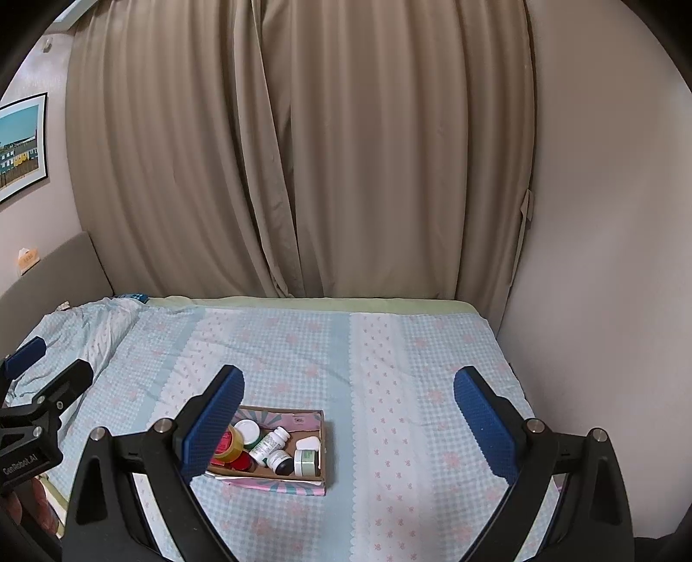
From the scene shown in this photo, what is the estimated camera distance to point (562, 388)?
60.6 cm

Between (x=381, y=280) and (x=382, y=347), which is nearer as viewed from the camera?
(x=382, y=347)

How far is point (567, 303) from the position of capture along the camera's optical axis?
64.4cm

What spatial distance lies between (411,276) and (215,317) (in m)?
0.798

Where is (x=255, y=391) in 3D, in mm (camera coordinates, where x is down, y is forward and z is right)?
(291, 691, -257)

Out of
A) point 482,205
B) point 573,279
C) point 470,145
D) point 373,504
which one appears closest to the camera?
point 373,504

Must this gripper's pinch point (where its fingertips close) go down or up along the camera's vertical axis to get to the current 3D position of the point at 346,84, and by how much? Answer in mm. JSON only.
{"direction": "up", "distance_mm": 694}

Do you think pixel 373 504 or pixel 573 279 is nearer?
pixel 373 504

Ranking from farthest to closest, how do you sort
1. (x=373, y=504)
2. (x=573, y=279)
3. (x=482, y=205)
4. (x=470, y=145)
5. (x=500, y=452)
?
(x=482, y=205) → (x=470, y=145) → (x=573, y=279) → (x=373, y=504) → (x=500, y=452)

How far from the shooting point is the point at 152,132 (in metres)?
0.711

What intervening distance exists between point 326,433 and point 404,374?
28.9cm

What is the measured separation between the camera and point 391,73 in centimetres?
63.7

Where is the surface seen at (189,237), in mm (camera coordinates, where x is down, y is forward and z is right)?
(-219, 961, -653)

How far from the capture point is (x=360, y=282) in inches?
41.56

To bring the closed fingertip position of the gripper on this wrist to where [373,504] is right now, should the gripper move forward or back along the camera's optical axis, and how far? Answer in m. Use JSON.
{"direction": "forward", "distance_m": 0.293}

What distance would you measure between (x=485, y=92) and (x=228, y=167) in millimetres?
978

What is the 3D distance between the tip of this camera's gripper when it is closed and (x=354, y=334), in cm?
77.1

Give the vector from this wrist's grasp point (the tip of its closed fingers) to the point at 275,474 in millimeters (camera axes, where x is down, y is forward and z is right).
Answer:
(365, 334, -152)

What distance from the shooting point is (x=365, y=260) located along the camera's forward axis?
1007 mm

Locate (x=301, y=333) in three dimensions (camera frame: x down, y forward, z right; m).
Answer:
(0.151, 0.895, -0.151)

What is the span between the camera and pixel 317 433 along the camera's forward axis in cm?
57.8

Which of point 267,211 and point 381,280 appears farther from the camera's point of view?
point 381,280

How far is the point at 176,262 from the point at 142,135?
2.021 feet

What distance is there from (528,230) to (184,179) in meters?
1.382

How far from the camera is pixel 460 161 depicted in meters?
0.790

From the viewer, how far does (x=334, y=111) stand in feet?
2.427

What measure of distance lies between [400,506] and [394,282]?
80.0cm
